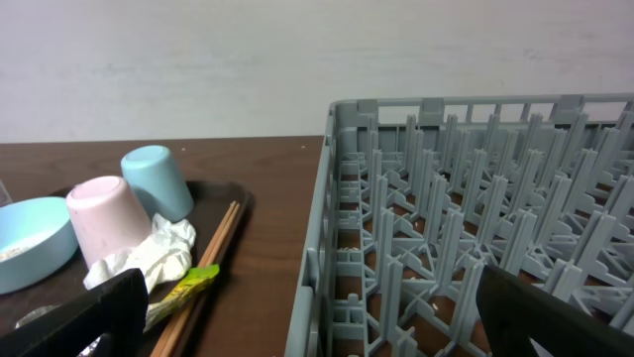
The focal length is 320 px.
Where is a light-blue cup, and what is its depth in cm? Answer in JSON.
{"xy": [153, 175], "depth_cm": 37.0}
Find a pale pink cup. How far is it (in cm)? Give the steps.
Position in the image: (109, 216)
Edge pixels: (90, 180), (121, 249)
Span in pixels = √((121 − 90)² + (249 − 180)²) = 76 px
Physical span ≈ 7.8 cm
Depth = focal length × physical span ÷ span in pixels = 320 × 7.8 ÷ 76 = 32.8 cm
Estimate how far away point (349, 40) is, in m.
0.530
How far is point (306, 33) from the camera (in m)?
0.529
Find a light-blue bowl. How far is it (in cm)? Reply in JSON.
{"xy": [36, 227], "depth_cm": 38.1}
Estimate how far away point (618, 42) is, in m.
0.502
